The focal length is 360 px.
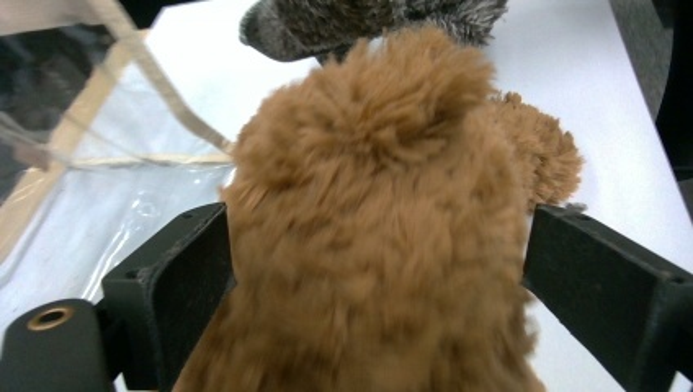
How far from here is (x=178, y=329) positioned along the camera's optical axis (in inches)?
2.62

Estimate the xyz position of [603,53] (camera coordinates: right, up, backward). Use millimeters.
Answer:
(191, 105, -259)

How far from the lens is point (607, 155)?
8.65 inches

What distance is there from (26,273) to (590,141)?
1.448 feet

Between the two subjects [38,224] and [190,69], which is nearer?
[38,224]

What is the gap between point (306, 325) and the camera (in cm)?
9.2

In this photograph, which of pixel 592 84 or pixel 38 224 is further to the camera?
pixel 38 224

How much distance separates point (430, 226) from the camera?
0.096 metres

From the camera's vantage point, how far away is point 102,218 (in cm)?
30.4

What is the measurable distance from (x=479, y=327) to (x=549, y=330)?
0.120 meters

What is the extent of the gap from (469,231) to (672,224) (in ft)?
0.566

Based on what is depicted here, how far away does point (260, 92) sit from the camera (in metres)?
0.334

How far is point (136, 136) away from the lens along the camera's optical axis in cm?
34.5

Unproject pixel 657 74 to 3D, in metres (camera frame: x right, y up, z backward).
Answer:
(0.864, 0.335, -0.971)

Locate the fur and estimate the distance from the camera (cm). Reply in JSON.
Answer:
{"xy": [376, 214], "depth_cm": 9.8}

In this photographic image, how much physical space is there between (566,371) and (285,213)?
16.5 centimetres

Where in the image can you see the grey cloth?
(368, 22)

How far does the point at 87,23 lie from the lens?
19.0 cm

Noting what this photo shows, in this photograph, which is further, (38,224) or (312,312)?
(38,224)
